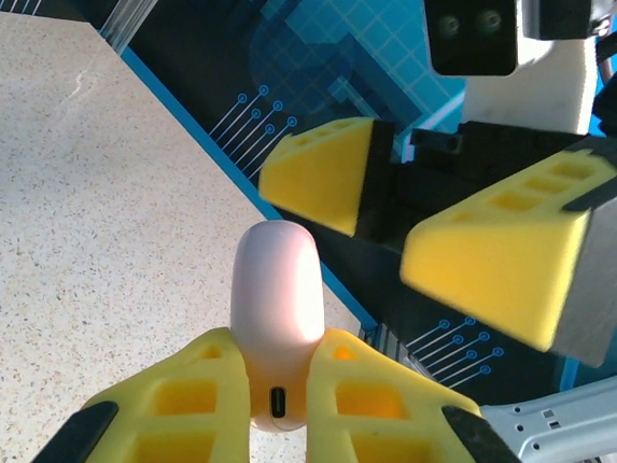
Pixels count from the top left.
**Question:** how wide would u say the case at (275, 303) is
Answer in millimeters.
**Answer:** 19 mm

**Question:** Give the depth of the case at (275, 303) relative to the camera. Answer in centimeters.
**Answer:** 8.2 cm

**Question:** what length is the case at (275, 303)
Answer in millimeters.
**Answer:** 44 mm

